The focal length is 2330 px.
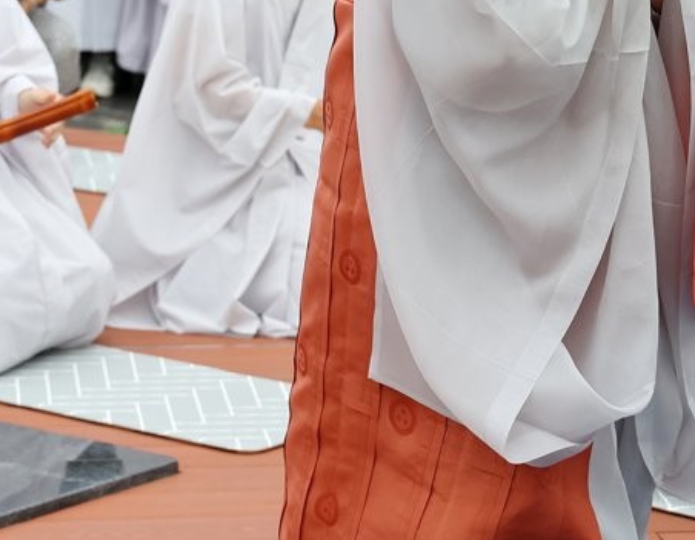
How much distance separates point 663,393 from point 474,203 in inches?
15.4

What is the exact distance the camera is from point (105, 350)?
4835 millimetres

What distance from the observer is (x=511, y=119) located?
266 centimetres

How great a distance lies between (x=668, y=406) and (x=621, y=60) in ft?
1.62

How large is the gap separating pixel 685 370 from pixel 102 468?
4.37 feet

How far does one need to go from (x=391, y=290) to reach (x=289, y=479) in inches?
14.4

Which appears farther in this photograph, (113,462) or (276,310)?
(276,310)

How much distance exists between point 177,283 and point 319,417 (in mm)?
2223

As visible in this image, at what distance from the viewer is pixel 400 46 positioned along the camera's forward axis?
2.70m

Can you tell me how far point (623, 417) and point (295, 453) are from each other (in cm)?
43

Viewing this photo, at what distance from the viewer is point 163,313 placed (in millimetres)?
5068

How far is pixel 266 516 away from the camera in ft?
12.3

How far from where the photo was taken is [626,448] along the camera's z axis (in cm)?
294

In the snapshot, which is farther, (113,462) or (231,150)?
(231,150)

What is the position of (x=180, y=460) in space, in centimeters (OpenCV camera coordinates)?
(-29, 33, 405)

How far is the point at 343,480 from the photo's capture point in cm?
287

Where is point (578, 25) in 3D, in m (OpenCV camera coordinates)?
(0.26, -0.27, 2.59)

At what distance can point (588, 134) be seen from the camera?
8.84 feet

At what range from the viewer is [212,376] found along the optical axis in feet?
15.0

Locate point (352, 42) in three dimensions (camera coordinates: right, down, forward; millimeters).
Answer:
(6, -277, 2822)
